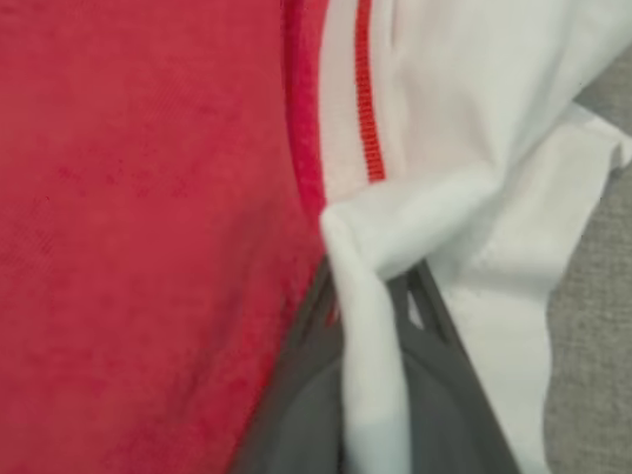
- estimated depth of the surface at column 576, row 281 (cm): 10.0
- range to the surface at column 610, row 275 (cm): 9.9
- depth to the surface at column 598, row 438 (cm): 8.7
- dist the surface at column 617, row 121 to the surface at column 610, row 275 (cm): 3.6
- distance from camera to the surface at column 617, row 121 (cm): 11.3
